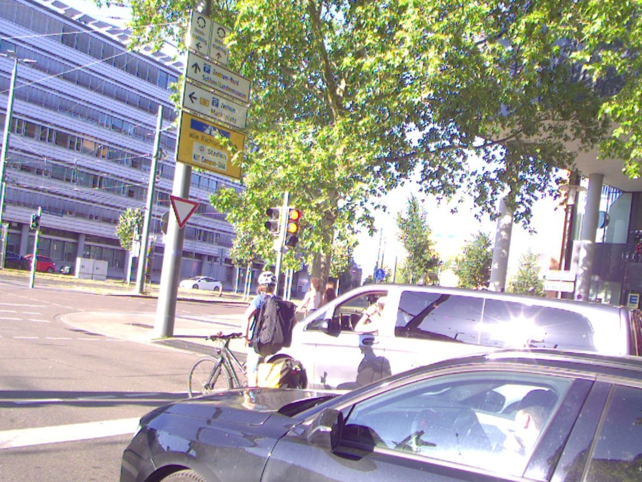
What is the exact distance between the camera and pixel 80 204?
65.9 meters

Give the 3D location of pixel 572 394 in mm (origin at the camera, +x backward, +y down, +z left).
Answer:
(-2017, 518, -887)

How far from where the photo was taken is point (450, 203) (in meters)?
18.0

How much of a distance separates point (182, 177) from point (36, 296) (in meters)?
54.1

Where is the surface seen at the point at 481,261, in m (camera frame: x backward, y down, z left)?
(-44.06, 1.43, -12.03)

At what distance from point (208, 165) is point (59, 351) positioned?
6.29 metres

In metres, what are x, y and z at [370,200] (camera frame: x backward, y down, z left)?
(-16.02, -1.02, -1.36)

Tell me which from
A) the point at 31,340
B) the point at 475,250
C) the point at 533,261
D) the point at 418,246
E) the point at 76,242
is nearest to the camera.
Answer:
the point at 31,340

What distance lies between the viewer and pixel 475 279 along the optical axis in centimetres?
4561

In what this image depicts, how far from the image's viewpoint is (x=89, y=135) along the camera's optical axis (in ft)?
218

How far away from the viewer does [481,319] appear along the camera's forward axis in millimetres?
6705

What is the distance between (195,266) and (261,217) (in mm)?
66163

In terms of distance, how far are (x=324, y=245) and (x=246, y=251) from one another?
26053mm

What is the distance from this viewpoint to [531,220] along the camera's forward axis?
19.5 m

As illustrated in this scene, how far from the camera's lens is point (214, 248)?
81340 millimetres

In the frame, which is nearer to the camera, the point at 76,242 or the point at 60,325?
the point at 60,325

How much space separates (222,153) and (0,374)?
8790mm

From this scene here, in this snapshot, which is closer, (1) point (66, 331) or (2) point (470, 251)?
(1) point (66, 331)

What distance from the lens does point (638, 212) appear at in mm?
37370

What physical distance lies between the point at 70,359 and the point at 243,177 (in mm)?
7354

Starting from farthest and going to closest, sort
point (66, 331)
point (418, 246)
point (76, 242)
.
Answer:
point (76, 242)
point (418, 246)
point (66, 331)

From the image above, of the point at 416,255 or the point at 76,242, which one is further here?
the point at 76,242

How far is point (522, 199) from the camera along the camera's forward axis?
1991 centimetres
